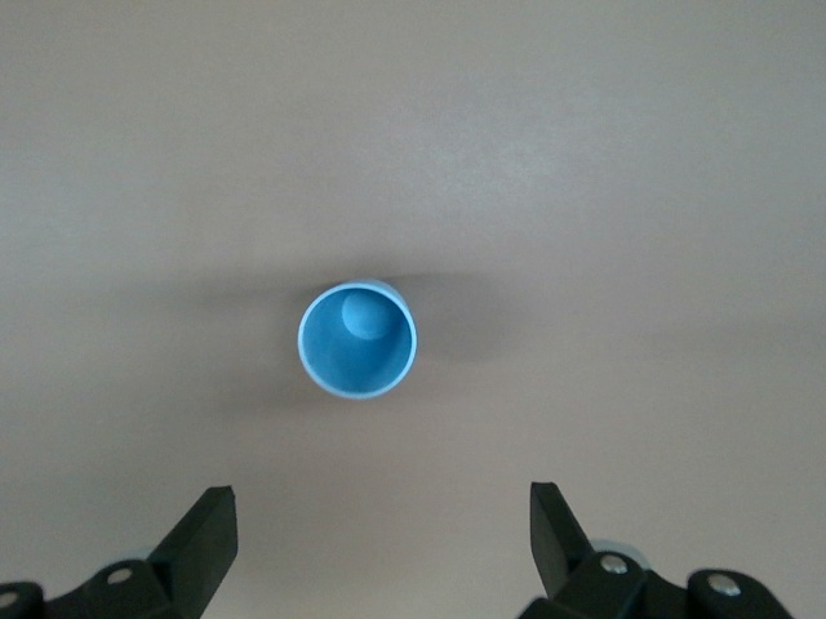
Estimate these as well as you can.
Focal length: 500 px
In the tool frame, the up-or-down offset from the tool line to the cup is 1.2 cm up.
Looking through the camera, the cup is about 42.7 cm away.
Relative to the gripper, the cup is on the left.
